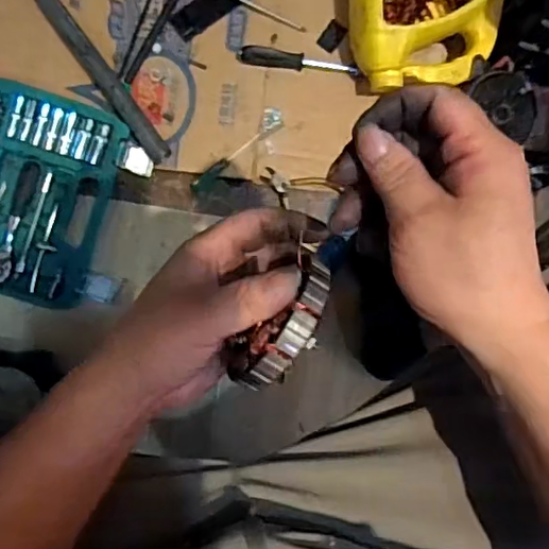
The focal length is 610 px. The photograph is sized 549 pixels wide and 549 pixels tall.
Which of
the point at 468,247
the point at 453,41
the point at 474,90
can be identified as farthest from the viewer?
the point at 453,41

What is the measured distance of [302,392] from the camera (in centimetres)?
79.4

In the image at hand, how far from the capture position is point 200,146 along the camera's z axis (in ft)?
2.599

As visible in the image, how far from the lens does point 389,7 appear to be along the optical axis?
0.777m

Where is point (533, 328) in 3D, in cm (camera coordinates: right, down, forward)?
(11.3, 2.4, 26.9)

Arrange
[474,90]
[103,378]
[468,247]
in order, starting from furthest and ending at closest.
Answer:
[474,90]
[103,378]
[468,247]

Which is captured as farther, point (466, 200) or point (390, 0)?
point (390, 0)

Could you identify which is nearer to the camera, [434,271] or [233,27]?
[434,271]

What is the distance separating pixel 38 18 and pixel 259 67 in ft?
0.966

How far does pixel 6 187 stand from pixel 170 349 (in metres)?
0.563

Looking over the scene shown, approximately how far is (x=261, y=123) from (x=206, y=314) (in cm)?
53.1

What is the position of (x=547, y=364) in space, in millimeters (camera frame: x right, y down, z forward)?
(119, 39, 268)

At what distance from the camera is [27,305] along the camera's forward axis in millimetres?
761

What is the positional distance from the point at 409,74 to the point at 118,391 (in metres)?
0.595

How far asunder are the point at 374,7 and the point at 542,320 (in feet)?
1.804

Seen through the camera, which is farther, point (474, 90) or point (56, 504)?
point (474, 90)

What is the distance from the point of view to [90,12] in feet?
2.634

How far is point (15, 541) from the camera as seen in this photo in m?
0.321

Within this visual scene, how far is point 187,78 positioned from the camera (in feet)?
2.619

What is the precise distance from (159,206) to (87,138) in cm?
12.2

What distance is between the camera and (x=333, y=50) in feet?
2.655

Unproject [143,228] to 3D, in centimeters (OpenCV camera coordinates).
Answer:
(-17.1, -5.9, 80.0)

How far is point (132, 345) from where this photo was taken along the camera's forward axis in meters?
0.311
